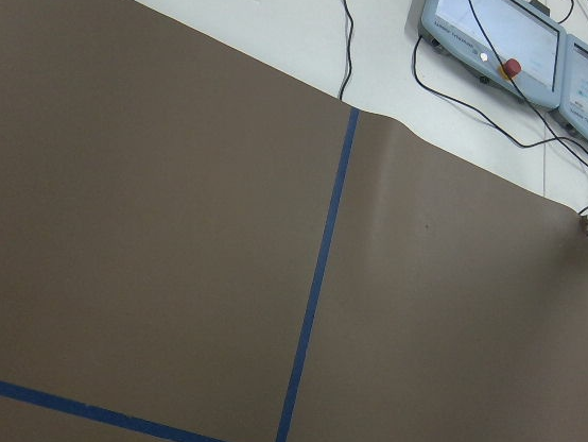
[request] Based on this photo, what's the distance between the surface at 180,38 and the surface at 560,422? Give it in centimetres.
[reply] It comes to 60.3 centimeters.
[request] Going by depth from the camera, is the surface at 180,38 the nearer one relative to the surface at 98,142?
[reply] no
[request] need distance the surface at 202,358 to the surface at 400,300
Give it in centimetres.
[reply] approx 22.3 centimeters
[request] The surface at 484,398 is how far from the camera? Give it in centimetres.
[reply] Roughly 53.0 centimeters from the viewpoint.
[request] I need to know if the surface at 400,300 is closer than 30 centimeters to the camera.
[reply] no
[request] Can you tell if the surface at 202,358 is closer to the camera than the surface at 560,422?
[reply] yes
